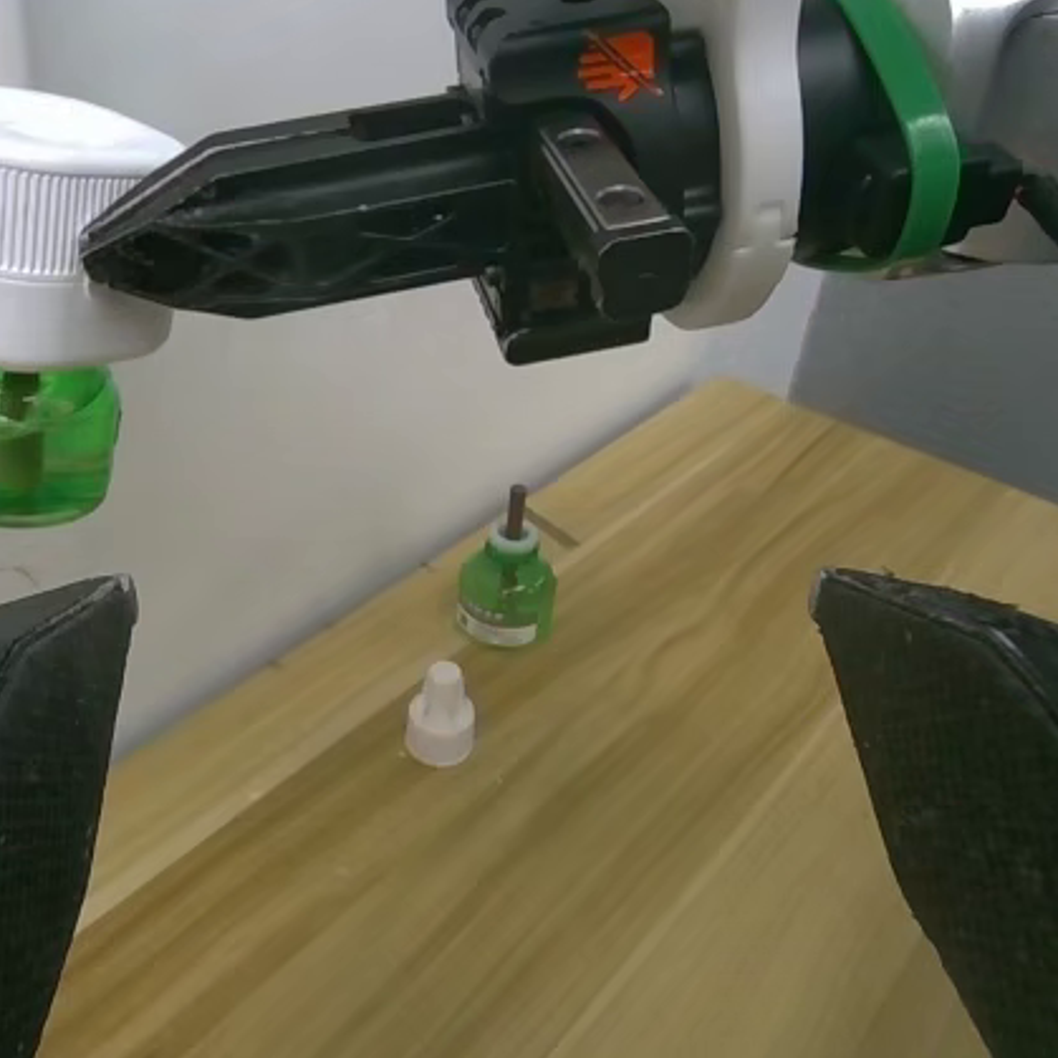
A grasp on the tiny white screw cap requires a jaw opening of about 1.1 inches.
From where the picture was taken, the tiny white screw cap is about 16.7 inches away.
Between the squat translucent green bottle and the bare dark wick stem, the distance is 11.6 inches.
